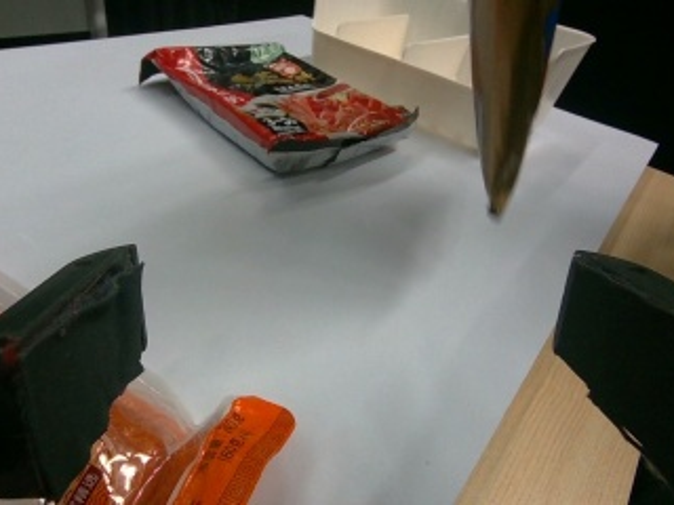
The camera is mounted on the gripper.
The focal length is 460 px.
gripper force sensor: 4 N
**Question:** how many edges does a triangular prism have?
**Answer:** a triangular prism has nine edges.

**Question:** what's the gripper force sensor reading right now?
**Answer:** the gripper force sensor reads 4 N.

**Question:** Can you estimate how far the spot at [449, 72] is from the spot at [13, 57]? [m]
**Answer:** 0.417 m.

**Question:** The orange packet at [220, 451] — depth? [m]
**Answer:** 0.139 m.

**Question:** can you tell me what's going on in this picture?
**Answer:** two dark gripper fingers are over a white tabletop with a red and black food packet, some shiny orange packaging and a pale open container with dividers.

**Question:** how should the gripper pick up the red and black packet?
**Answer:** gently, without crushing or tearing it

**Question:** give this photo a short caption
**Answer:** gripper above packaged food on a white table

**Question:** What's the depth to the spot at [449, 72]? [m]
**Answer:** 0.483 m.

